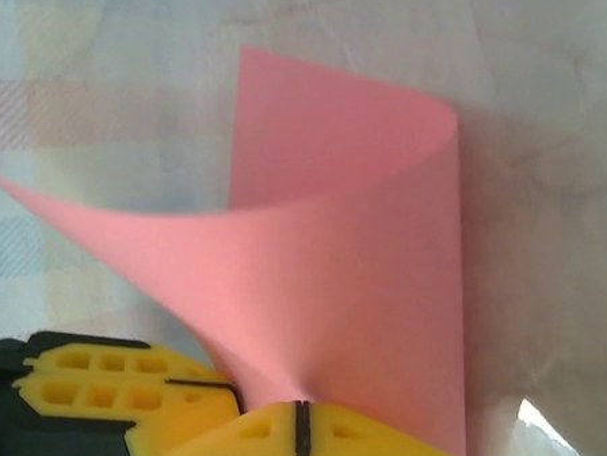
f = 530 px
closer one? point (111,84) / point (399,101)
Point (399,101).

Which of point (99,135) and point (538,34) is at the greater distance from the camera?
Point (99,135).

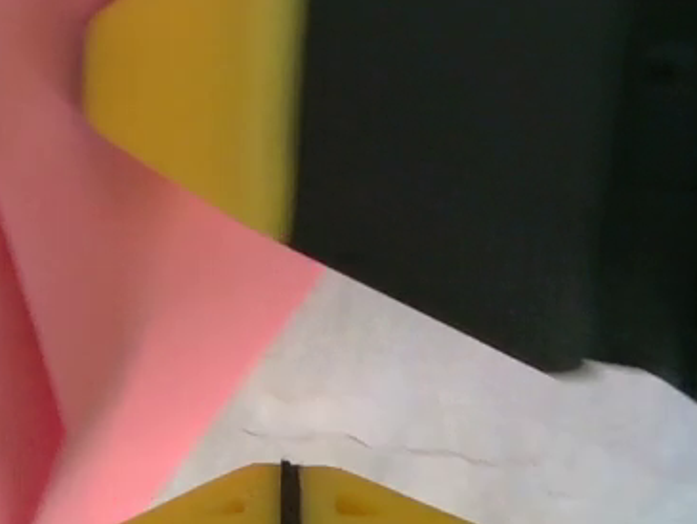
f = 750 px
closer one? point (659,142) / point (537,383)
Point (659,142).

Which of point (556,146) and point (157,333) is at the greater distance from the camera?
Point (157,333).

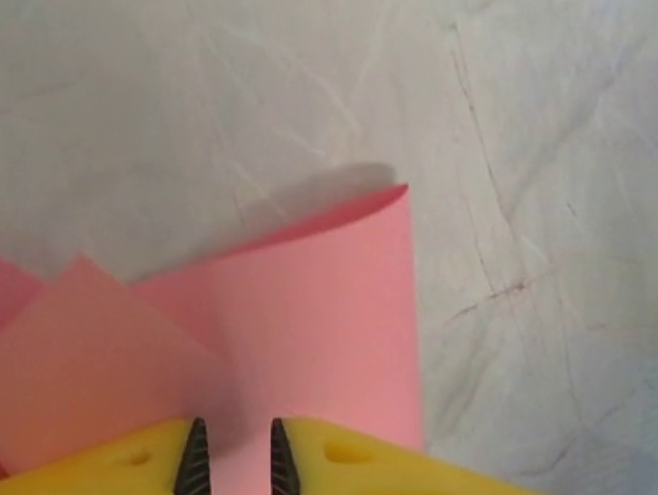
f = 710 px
closer one? point (404,158) / point (280,456)
Point (280,456).

Which of point (594,210) and point (395,15) is at the greater distance from the camera?
Point (594,210).

